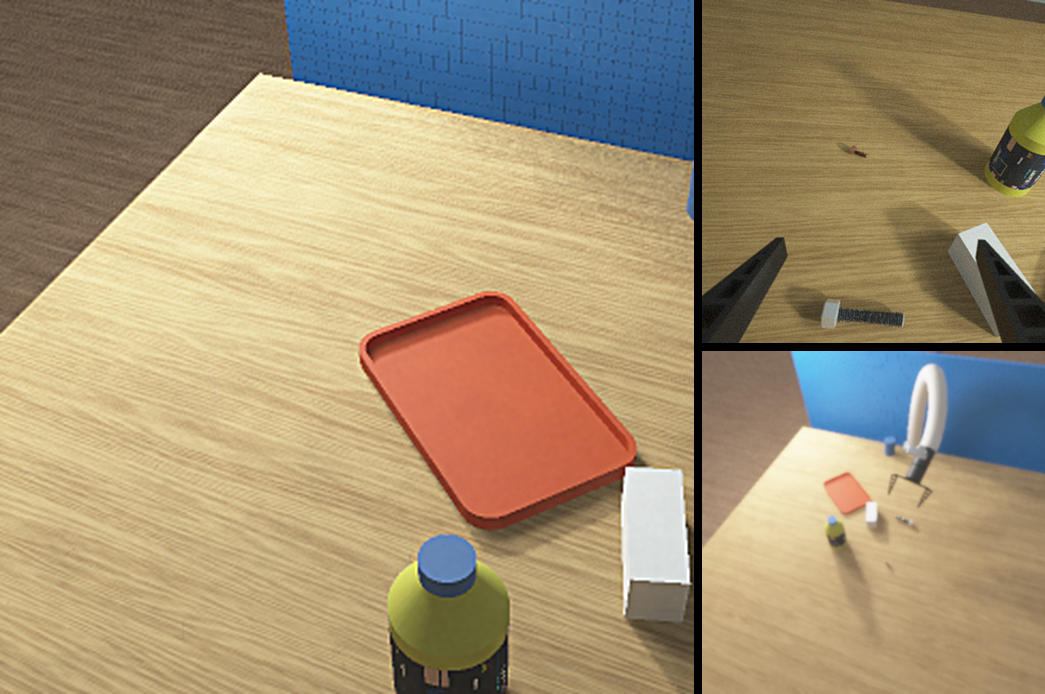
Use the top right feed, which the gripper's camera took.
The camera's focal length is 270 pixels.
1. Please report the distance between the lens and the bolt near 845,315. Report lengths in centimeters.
22.5 centimeters
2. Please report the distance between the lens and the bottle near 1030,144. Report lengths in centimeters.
26.6 centimeters
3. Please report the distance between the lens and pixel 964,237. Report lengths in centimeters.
24.6 centimeters
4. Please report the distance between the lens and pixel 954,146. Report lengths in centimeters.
38.2 centimeters
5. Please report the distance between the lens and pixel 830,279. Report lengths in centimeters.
25.7 centimeters
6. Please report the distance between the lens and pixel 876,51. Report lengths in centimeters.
54.3 centimeters
